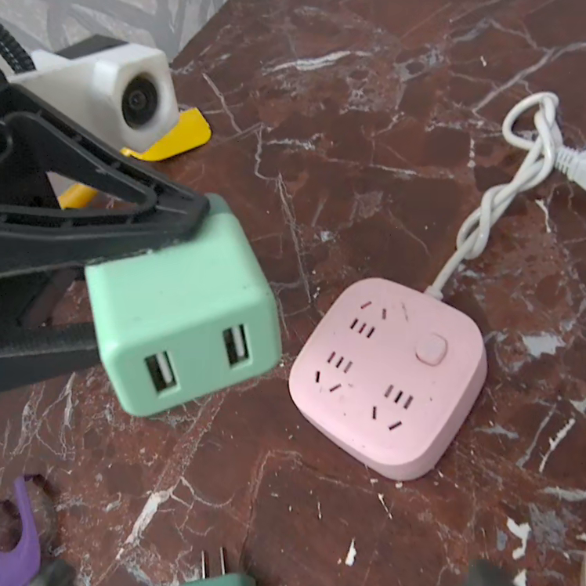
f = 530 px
### If you swept your gaze across the photo from one side edge to the other, which edge, left or right, should you start from to reach the teal plug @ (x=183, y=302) as late as possible?
right

### Would a small pan to the left move the teal plug closer to the edge of the picture?
no

